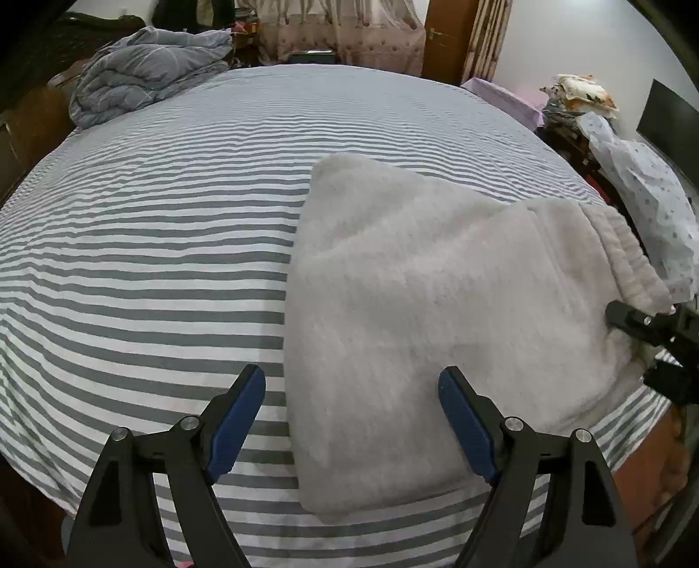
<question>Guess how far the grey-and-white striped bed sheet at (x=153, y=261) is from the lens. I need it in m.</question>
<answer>approx. 0.163 m</answer>
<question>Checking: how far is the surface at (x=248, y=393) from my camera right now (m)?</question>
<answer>approx. 0.090 m</answer>
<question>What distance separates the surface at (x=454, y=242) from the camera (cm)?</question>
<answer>approx. 15.0 cm</answer>
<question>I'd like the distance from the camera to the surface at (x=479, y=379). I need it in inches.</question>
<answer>approx. 4.4 in</answer>
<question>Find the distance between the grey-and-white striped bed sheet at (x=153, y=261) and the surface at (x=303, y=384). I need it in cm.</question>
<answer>approx. 15.4 cm</answer>
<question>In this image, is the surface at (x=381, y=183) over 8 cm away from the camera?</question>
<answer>yes</answer>
